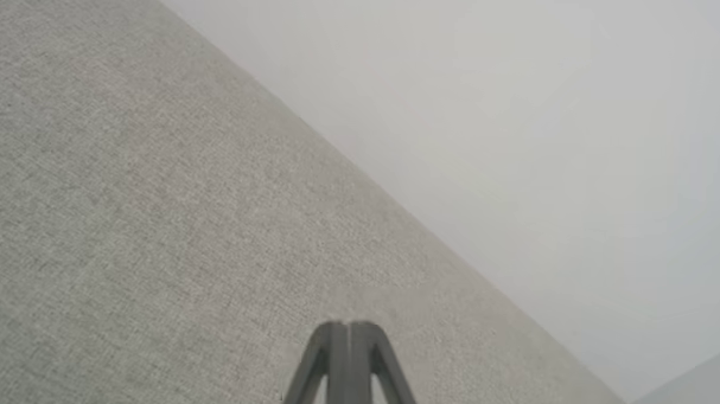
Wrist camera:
<question>Distance of pixel (159,242) relative to pixel (32,91) (m)? Leave out the unit.</question>
<answer>0.089</answer>
<question>how far away is pixel (84,138) from pixel (7,188)
Report lengths in m. Leave out the unit.</question>
<answer>0.051</answer>
<question>Estimate the distance between the camera and pixel (615,374). Report lengths in m. Leave out the unit.</question>
<answer>0.807</answer>
<question>How much larger is the depth of pixel (84,138) than that of pixel (7,188) (m)? Leave out the unit.</question>
<answer>0.045</answer>
<question>Which lies at the greater depth: pixel (161,290) or pixel (486,339)?</question>
<answer>pixel (486,339)</answer>
<question>how far pixel (486,339) from pixel (615,374)
Report lengths in m. Leave out the unit.</question>
<answer>0.526</answer>
